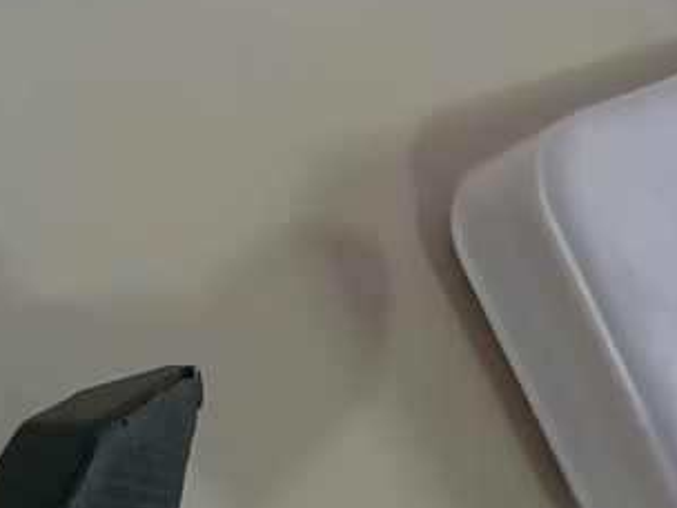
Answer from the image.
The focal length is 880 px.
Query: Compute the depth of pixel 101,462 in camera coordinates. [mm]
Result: 75 mm.
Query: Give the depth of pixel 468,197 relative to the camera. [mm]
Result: 179 mm.
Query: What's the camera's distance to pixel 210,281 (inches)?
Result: 6.0 in.
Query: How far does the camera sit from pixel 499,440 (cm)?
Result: 18.3 cm.
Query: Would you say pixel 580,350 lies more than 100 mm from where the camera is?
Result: Yes.
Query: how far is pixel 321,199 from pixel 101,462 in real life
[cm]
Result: 10.6 cm.
